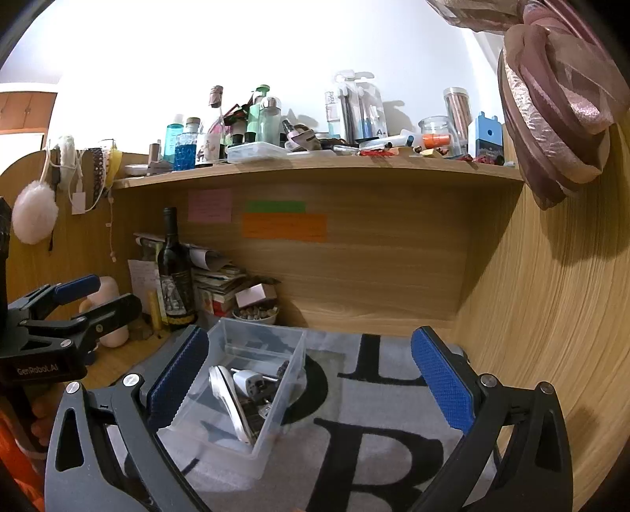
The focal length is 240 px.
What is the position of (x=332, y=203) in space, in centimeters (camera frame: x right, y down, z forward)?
(5.0, -12.3, 50.4)

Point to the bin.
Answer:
(276,425)

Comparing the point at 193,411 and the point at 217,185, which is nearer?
the point at 193,411

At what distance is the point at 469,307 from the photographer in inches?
15.62

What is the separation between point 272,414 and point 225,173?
320mm

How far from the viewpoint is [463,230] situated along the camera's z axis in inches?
17.11

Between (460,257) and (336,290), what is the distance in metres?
0.290

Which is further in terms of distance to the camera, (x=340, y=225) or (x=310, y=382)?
(x=340, y=225)

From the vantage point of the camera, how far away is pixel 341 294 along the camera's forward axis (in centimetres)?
54.4

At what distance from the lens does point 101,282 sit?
1.213 ft

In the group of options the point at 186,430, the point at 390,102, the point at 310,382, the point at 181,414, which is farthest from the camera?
the point at 390,102

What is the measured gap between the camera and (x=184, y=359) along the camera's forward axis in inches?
3.18

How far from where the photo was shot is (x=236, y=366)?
39.9 centimetres

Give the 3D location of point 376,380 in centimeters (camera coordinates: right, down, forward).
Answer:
(11.5, 20.4, 37.1)

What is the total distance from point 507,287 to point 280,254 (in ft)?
1.537

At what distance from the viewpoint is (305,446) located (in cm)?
24.3

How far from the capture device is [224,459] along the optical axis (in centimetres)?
18.0

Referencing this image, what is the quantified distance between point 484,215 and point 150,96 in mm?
1067
